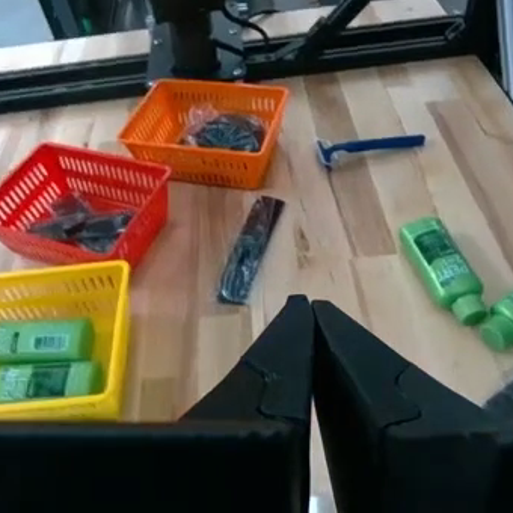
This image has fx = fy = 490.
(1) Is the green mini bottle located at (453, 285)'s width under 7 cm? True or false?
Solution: true
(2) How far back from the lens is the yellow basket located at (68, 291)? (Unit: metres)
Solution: 0.453 m
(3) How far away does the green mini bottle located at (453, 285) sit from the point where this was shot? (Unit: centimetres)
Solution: 43.9 cm
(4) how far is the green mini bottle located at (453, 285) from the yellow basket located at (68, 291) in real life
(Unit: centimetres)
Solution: 35.2 cm
